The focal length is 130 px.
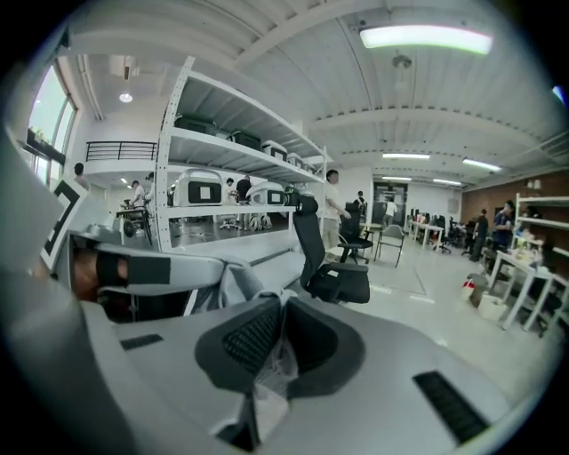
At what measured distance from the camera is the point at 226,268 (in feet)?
0.404

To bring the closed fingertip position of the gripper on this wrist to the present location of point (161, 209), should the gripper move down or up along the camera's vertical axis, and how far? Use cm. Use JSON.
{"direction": "up", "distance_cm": 14.6}

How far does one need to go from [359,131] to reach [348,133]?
274 millimetres

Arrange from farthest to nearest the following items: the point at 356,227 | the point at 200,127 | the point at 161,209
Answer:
the point at 356,227 → the point at 200,127 → the point at 161,209

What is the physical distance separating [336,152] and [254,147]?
381.3 centimetres

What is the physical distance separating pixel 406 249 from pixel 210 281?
4545mm

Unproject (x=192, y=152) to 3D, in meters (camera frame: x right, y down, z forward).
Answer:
(-0.663, -0.544, 0.767)

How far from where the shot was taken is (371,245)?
2051 mm

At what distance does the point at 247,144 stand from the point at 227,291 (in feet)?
3.727

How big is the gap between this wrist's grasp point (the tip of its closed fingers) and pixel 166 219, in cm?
71.6

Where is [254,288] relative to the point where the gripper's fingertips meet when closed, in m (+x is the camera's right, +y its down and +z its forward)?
(-0.025, 0.008, 0.024)

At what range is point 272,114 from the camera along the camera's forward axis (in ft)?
3.142

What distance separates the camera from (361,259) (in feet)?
8.049

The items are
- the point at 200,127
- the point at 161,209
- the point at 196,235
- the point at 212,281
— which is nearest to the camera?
the point at 212,281

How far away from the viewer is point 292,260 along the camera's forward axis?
209.6 cm

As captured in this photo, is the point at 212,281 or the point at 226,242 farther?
the point at 226,242

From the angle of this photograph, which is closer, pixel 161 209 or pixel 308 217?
pixel 161 209

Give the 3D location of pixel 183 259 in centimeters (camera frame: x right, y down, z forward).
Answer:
(-8.2, 2.4, 9.1)

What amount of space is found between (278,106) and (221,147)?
6.464ft

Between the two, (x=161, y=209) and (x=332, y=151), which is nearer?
(x=161, y=209)

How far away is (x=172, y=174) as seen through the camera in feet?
15.319

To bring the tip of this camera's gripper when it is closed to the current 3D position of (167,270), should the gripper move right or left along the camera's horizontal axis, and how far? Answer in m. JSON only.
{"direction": "left", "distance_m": 0.082}

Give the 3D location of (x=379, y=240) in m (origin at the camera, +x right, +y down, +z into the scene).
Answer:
(1.939, 0.238, 2.473)

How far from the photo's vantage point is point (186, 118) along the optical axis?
580 millimetres

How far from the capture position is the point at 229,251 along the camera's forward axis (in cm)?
110.7

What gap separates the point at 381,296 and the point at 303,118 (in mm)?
3107

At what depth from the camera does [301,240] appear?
969mm
